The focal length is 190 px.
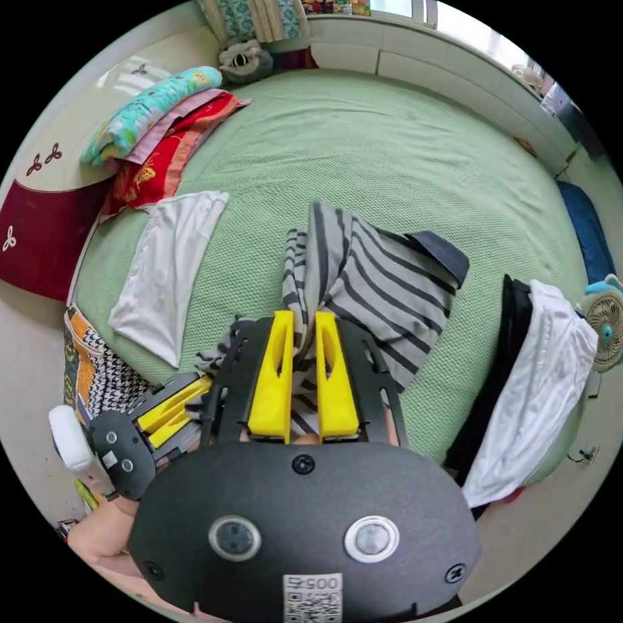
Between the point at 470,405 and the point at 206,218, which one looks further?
the point at 206,218

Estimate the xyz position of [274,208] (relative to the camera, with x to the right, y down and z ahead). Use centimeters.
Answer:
(-6.4, -17.8, 30.0)

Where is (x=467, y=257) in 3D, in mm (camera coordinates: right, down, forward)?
(273, -98, 260)

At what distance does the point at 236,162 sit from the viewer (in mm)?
344

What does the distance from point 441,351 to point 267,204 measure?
375 millimetres

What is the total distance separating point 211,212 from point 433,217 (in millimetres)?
396

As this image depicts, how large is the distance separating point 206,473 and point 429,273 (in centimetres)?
30.4

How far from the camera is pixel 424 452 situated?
0.698 ft

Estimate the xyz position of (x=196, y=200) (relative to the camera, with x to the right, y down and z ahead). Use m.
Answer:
(-0.236, -0.233, 0.314)

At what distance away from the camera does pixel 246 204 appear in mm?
308

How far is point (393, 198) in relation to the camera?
0.931ft

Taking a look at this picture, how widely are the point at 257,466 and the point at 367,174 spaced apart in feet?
1.345

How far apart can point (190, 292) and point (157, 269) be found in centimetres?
11.5

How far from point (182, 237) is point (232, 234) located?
4.22 inches

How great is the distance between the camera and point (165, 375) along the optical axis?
0.286 meters

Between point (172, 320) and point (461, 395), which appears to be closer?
point (461, 395)

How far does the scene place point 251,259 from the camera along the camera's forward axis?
0.284m

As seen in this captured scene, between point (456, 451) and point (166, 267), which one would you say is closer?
point (456, 451)

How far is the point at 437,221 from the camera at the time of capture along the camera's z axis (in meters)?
0.268

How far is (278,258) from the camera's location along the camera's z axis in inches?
11.17

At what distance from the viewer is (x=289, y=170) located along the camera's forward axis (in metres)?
0.312
